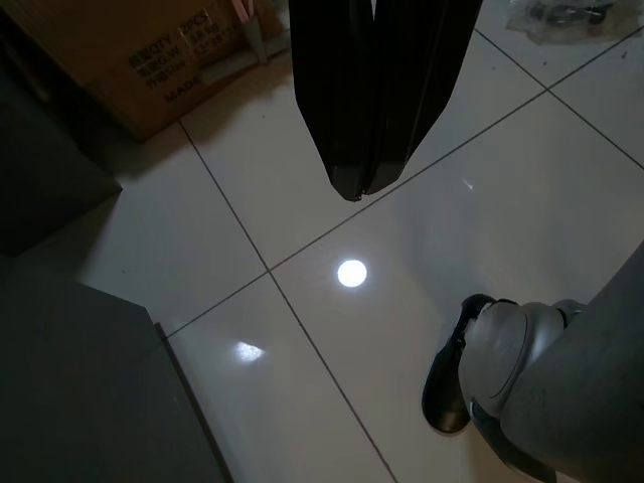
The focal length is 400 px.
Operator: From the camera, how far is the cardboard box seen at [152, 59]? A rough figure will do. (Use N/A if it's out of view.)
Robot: 68 cm.
